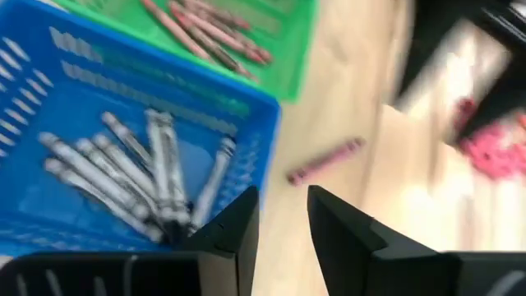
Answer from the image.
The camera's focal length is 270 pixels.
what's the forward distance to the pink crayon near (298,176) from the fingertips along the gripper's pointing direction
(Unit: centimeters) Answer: 10.2 cm
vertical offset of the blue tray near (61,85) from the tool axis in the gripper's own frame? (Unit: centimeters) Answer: 3.4 cm up
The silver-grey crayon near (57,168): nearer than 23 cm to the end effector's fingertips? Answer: yep
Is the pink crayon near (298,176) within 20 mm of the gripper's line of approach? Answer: nope
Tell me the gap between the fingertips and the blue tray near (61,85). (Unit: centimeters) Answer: 16.6 cm
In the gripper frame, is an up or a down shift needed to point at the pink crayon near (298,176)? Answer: down
